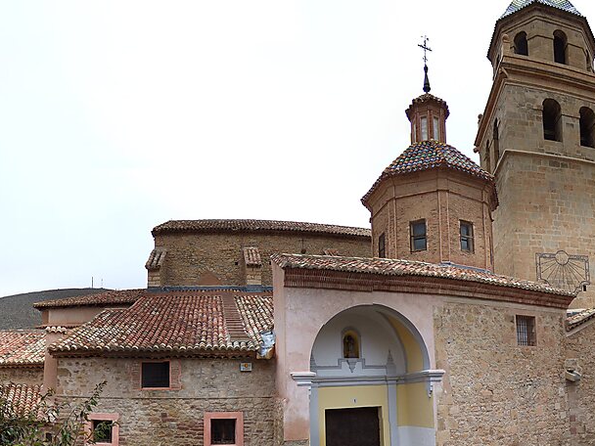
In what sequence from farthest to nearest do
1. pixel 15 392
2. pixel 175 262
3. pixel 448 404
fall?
pixel 175 262 → pixel 15 392 → pixel 448 404

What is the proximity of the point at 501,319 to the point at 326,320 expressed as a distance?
4.57 metres

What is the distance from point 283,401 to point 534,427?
21.3 ft

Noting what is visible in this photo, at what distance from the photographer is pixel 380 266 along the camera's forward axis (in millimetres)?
13199

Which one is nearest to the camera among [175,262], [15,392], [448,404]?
[448,404]

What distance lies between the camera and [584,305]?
20872mm

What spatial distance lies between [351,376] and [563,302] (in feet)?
20.0

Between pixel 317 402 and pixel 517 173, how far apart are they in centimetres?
1251

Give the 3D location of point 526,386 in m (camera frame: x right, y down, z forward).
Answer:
(5.40, 3.87, 14.39)

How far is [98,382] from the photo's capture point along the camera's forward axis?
13339mm

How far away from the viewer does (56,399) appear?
44.5 feet

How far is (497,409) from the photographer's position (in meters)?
13.7

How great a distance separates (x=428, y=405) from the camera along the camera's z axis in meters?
13.0

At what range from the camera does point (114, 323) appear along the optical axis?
1491 cm

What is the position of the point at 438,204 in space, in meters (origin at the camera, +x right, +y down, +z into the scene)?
(3.98, -0.51, 17.15)

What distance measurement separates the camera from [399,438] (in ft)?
45.7

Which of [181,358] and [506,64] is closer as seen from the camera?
[181,358]

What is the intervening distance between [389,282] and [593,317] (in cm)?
715

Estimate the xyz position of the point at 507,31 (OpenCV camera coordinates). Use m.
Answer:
(8.21, -7.48, 23.67)

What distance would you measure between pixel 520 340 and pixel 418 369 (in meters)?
3.11

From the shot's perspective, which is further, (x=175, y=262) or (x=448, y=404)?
(x=175, y=262)

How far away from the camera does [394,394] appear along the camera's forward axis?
14.2 metres

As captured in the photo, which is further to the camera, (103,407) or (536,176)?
(536,176)
